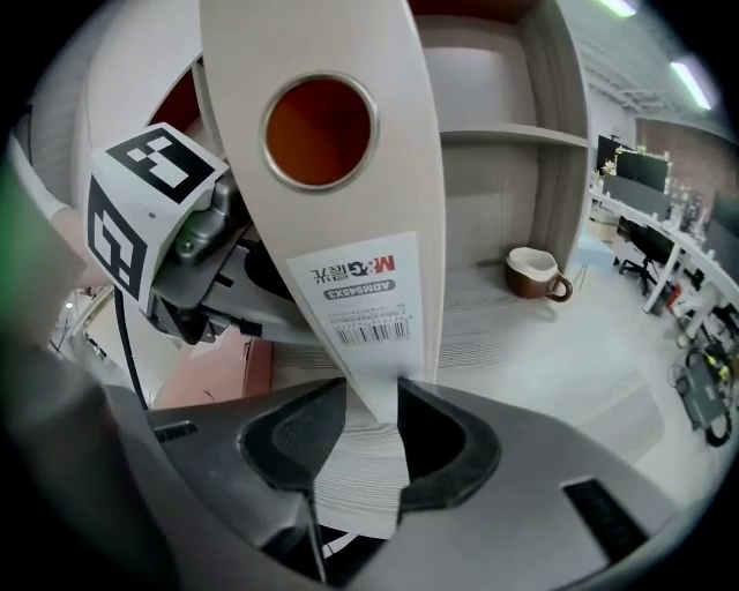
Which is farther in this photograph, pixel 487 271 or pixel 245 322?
pixel 487 271

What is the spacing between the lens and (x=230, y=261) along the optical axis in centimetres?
10.5

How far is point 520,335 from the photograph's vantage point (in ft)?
0.70

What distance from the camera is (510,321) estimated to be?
0.24 m

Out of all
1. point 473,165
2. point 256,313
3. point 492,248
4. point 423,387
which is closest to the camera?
point 423,387

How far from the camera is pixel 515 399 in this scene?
6.02 inches

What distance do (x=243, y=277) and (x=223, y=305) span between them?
2.3 centimetres

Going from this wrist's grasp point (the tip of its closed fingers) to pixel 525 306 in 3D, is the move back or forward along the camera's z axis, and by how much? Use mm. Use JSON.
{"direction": "forward", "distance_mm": 142}

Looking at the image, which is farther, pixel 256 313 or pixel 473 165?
pixel 473 165

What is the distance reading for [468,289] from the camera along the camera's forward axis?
318 mm

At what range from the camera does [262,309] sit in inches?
4.16

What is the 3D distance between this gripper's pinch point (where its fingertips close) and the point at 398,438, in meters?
0.13

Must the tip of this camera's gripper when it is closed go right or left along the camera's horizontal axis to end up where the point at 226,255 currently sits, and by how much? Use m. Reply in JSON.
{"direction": "left", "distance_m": 0.098}

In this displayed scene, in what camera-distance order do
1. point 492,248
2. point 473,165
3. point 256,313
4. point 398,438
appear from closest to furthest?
point 256,313 → point 398,438 → point 473,165 → point 492,248

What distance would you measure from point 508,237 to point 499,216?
58 millimetres

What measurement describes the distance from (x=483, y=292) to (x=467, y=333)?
0.11 m

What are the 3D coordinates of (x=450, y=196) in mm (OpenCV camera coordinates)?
(156, -192, 301)

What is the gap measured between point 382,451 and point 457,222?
16.01 inches

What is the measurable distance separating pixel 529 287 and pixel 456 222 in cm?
19.2

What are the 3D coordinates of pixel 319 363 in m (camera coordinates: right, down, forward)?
(-0.086, 0.113, 0.264)

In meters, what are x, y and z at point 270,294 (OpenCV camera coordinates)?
(-0.071, 0.001, 0.112)

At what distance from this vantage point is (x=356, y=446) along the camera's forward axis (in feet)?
0.53

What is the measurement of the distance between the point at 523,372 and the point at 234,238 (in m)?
0.34

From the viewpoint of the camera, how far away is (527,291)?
24.8cm

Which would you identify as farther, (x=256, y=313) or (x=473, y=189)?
(x=473, y=189)

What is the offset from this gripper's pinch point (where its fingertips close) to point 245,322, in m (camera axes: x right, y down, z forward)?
(-0.083, -0.032, 0.000)

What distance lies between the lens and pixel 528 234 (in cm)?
31.0
